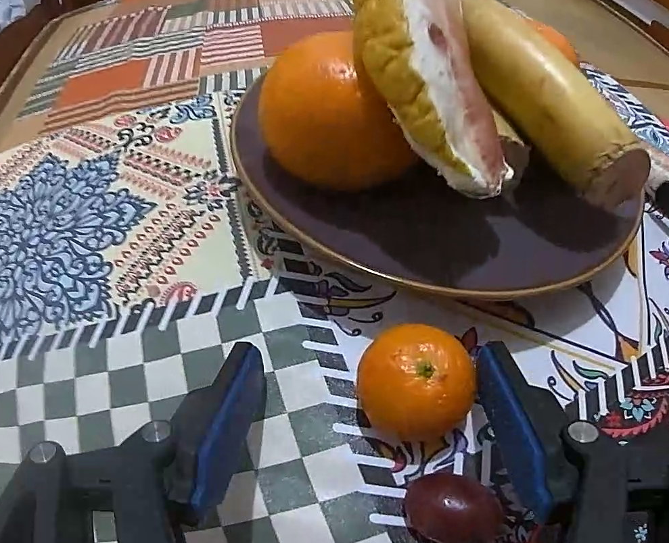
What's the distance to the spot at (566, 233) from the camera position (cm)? Somewhere near 14.8 centimetres.
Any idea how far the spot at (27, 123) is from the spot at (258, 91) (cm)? I get 62.2 centimetres.
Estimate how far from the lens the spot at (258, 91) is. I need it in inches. It's roughly 7.4 inches from the lens.
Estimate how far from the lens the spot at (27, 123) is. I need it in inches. Around 21.0 inches.
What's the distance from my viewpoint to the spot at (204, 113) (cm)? The depth is 21.9 centimetres.
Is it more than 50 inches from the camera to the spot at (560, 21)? no
